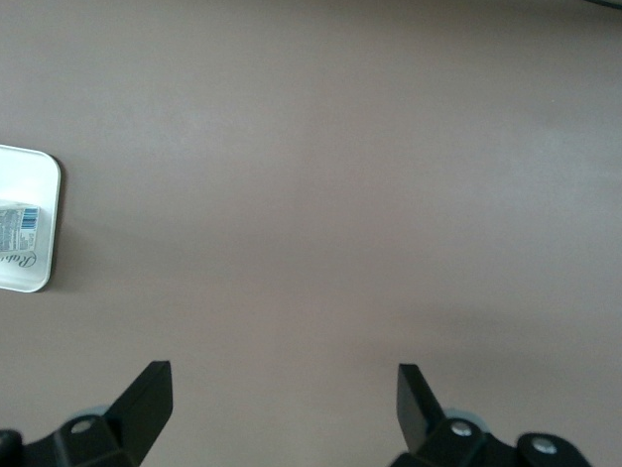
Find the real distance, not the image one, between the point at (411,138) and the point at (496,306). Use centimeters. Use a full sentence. As the crow flies, the point at (411,138) to the point at (496,306) is 29.1 cm.
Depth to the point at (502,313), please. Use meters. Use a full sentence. Relative to the camera, the point at (502,313) sits at a depth of 0.590 m.
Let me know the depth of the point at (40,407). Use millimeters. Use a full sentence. Looking through the camera, the point at (40,407) is about 626 mm away.
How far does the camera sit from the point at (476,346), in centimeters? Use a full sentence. The z-distance from the camera to the point at (476,346) is 59.6 cm.
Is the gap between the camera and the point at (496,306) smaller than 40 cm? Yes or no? No.
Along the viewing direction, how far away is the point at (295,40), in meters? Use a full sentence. The point at (295,40) is at a depth of 0.560 m.
